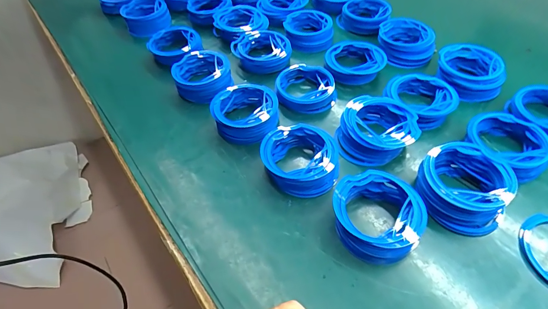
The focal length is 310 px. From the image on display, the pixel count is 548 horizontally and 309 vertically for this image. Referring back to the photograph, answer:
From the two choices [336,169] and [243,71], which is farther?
[243,71]

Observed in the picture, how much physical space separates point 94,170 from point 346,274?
135.3cm

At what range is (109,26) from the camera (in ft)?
2.668

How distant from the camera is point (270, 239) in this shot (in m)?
0.376

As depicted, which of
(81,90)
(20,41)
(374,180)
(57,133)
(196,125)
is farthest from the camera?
(57,133)

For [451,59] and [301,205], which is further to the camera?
[451,59]

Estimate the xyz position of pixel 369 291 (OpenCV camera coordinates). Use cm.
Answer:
(10.3, 14.7, 33.8)

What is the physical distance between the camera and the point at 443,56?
0.536 metres

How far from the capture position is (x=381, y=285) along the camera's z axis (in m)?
0.342

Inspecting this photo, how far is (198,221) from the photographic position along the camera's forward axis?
0.393 meters

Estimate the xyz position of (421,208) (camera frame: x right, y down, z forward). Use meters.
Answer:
(0.168, 0.062, 0.357)

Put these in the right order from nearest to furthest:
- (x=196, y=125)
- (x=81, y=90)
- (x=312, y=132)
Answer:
(x=312, y=132), (x=196, y=125), (x=81, y=90)

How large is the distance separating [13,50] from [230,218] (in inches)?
49.66

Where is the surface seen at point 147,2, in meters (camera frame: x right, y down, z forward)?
(-0.286, -0.343, 0.711)

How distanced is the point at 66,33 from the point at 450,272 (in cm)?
120.6

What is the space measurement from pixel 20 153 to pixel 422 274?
1526mm

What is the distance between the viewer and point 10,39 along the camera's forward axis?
1113mm

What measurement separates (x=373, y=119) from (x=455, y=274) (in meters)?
0.244

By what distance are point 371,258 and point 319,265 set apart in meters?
0.058

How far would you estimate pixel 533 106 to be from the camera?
0.501 m

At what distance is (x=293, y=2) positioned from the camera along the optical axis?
668 mm

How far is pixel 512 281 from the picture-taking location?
0.337 meters

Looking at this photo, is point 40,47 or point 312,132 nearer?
point 312,132
